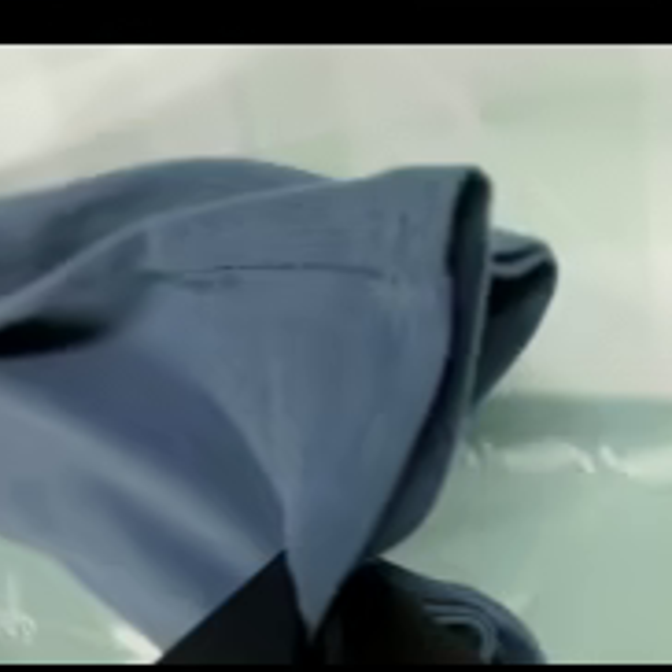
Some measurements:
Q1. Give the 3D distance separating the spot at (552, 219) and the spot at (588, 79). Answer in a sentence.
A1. As the crow flies, the spot at (552, 219) to the spot at (588, 79) is 3.4 cm.

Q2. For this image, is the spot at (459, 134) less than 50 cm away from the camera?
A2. Yes

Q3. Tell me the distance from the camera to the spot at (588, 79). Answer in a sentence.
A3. As far as I can tell, the spot at (588, 79) is 19.7 cm from the camera.

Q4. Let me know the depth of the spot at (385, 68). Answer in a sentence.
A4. The distance between the lens and the spot at (385, 68) is 22.4 cm.

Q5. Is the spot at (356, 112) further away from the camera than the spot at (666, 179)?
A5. Yes

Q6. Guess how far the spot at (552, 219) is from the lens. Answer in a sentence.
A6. The spot at (552, 219) has a depth from the camera of 21.6 cm.

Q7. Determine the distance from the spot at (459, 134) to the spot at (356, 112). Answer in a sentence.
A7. From the spot at (459, 134) to the spot at (356, 112) it is 3.1 cm.

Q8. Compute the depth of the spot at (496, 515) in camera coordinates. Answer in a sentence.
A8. The spot at (496, 515) lies at roughly 26.0 cm from the camera.

